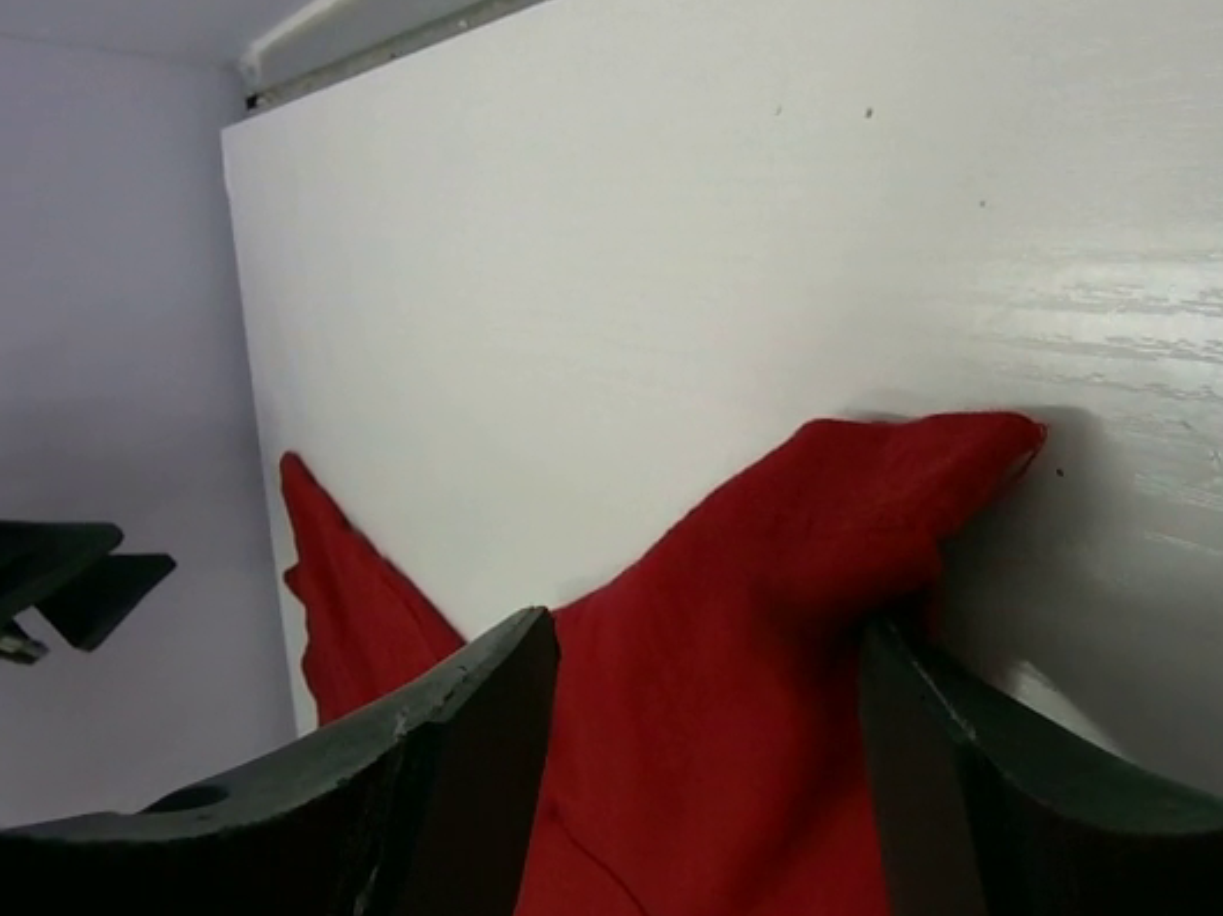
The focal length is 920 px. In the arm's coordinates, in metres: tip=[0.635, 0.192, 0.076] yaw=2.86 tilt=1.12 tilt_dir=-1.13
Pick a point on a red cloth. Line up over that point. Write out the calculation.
Red cloth: at (703, 903)
Where the gripper would land: (776, 608)
Error right in the picture ≈ -0.050 m
Error up in the picture ≈ -0.084 m
Picture right, in the arm's axes = (cos(yaw), sin(yaw)) = (cos(2.86), sin(2.86)) = (-0.961, 0.278)
Picture up, in the arm's axes = (-sin(yaw), cos(yaw)) = (-0.278, -0.961)
Move = error right * picture right + error up * picture up = -0.050 * (-0.961, 0.278) + (-0.084) * (-0.278, -0.961) = (0.071, 0.067) m
New position = tip + move = (0.635, 0.192) + (0.071, 0.067) = (0.706, 0.259) m
Length of the move = sqrt(0.071^2 + 0.067^2) = 0.098 m
Lined up before the move (within 0.02 m)? 0.098 >= 0.02, so no
